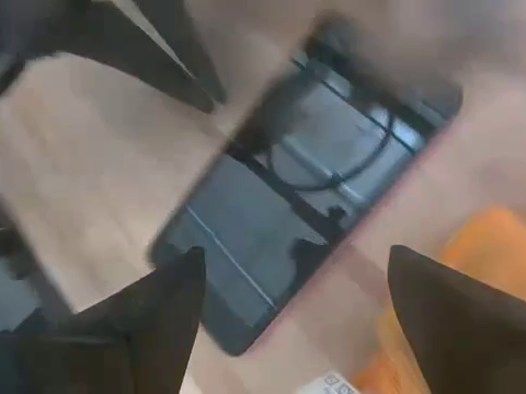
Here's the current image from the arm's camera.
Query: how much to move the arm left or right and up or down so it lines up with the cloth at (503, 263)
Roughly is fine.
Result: Move 8 centimetres right and 1 centimetre down.
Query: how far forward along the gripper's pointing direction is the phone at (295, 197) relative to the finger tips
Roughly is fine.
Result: Around 6 centimetres to go.
